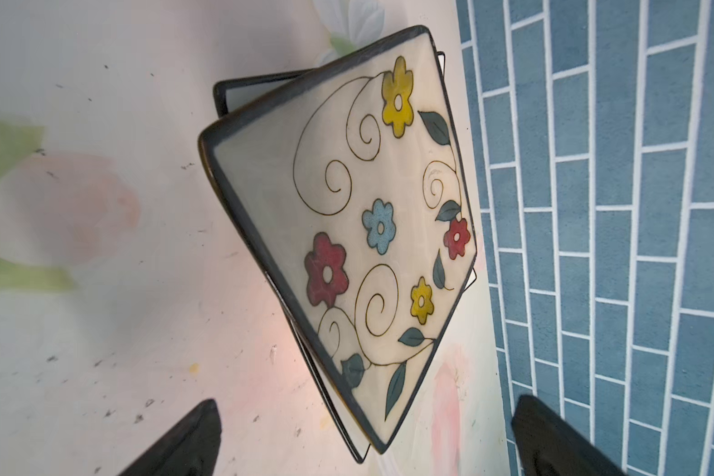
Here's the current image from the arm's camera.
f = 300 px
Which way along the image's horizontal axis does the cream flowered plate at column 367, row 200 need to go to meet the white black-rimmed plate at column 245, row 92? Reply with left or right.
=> Left.
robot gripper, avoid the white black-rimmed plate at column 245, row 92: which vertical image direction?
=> Down.
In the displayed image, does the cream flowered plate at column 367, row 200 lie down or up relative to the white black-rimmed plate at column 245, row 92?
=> Down.
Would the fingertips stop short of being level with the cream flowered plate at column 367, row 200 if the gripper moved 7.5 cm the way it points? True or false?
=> True.
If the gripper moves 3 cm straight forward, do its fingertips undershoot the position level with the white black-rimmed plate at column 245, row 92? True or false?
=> True.
